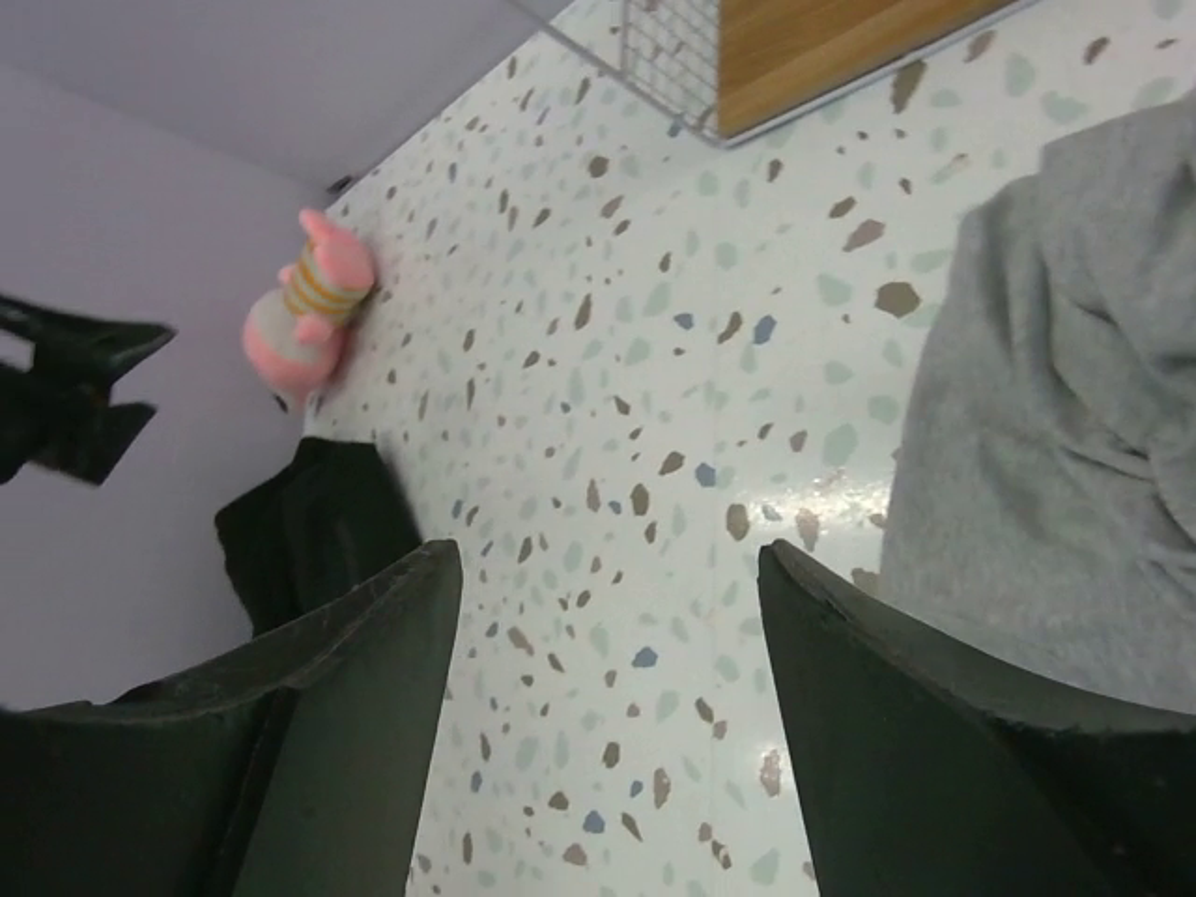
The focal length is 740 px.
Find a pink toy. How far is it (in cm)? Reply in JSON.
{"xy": [292, 337], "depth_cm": 71.5}
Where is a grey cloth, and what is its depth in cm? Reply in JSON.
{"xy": [1039, 537], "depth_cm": 26.0}
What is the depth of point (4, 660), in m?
0.653
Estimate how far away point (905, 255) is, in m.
0.325
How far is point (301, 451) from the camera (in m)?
0.720
